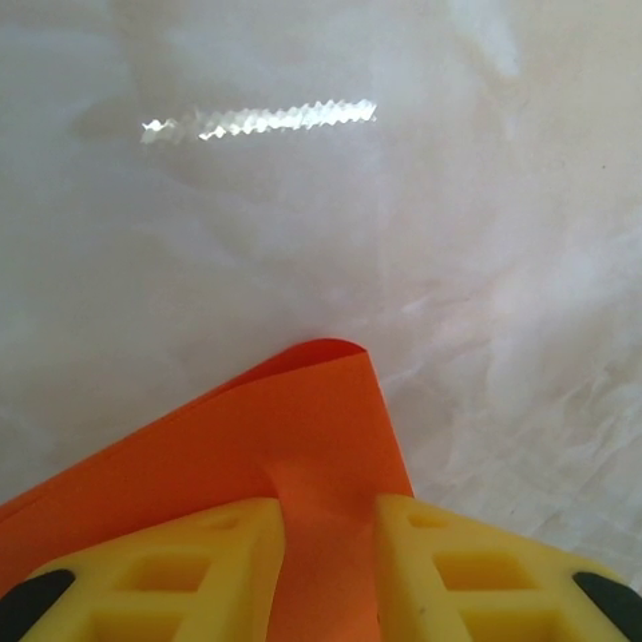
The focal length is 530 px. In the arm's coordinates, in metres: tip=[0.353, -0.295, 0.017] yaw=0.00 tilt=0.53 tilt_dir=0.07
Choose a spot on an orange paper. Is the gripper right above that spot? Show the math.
Orange paper: pixel (294, 431)
Spot straight below the gripper: (318, 513)
Offset right in the picture ~ -0.004 m
Offset up in the picture ~ 0.019 m
Picture right, in the arm's axes = (cos(yaw), sin(yaw)) = (cos(0.00), sin(0.00)) = (1.000, 0.000)
Picture up, in the arm's axes = (-sin(yaw), cos(yaw)) = (0.000, 1.000)
Move = offset right * picture right + offset up * picture up = -0.004 * (1.000, 0.000) + 0.019 * (0.000, 1.000) = (-0.004, 0.019) m
Goal = tip + move = (0.353, -0.295) + (-0.004, 0.019) = (0.349, -0.276) m
Distance to move = sqrt((-0.004)**2 + 0.019**2) = 0.019 m
Lined up (within 0.02 m)? 0.019 < 0.02, so yes
